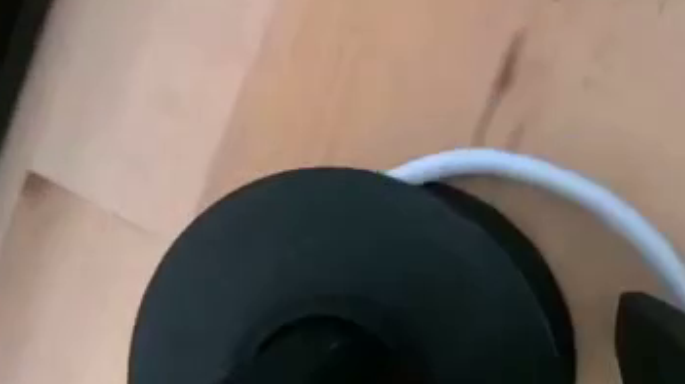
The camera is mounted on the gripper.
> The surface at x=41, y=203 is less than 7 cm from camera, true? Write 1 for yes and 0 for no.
0
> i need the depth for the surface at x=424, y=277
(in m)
0.084 m
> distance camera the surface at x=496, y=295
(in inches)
3.2 in
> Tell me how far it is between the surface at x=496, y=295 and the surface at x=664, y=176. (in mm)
41 mm
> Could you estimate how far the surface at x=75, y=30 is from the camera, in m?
0.144 m
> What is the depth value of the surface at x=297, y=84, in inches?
4.9 in
